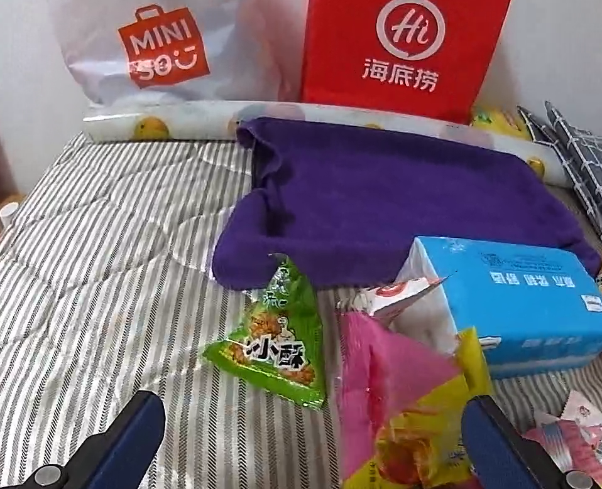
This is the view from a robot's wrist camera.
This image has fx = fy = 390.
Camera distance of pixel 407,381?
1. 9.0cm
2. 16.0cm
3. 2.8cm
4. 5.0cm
2
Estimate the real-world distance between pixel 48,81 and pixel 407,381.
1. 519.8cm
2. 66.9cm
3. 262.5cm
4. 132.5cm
2
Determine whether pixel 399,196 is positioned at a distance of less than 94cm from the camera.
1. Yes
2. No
1
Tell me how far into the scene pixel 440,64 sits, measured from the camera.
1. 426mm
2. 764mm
1
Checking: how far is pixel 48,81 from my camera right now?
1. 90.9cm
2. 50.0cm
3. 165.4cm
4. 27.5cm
2
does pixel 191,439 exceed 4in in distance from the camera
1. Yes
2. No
1
